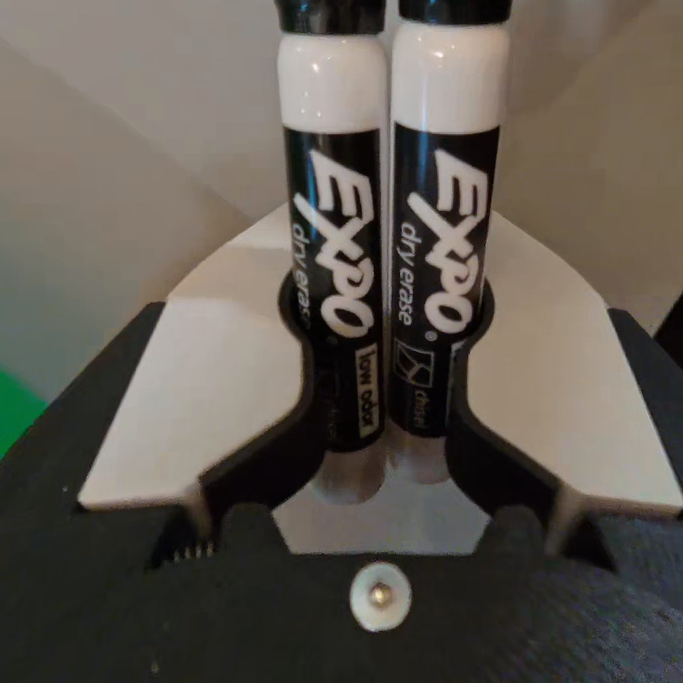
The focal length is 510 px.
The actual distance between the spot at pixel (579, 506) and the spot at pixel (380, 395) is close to 4.6 cm.
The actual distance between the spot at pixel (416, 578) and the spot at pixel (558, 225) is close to 15.4 cm.
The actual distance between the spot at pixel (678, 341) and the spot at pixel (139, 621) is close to 24.9 cm.
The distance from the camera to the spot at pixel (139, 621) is 5.6 cm.
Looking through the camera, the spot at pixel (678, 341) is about 23.0 cm away.
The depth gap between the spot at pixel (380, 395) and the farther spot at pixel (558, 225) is 7.1 cm.
